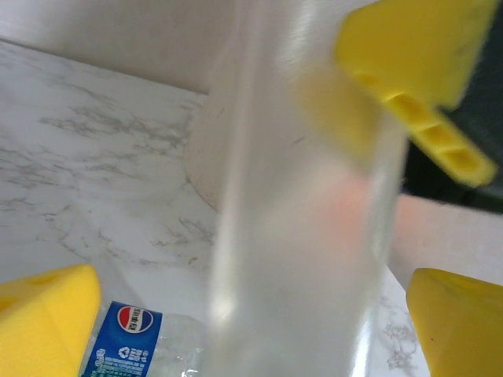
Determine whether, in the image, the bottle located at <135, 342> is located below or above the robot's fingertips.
Below
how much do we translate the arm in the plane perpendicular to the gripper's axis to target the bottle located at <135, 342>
Left: 3.3 inches and down: 5.2 inches
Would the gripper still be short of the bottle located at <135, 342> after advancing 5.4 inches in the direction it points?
No
